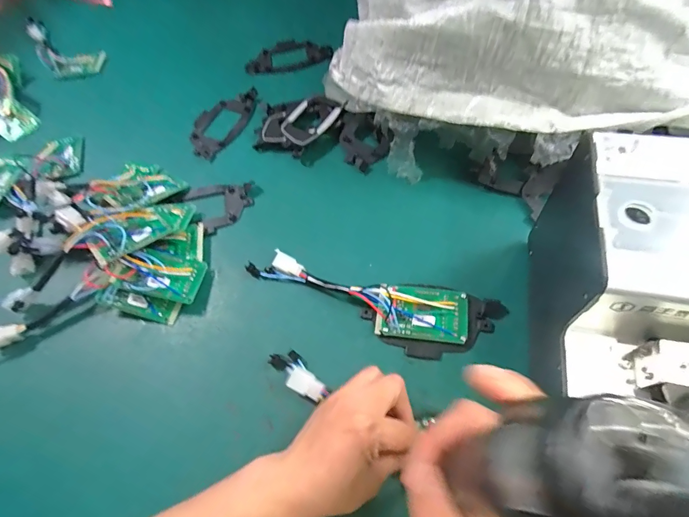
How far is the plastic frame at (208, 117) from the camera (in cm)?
52.9
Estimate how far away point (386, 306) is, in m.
0.358
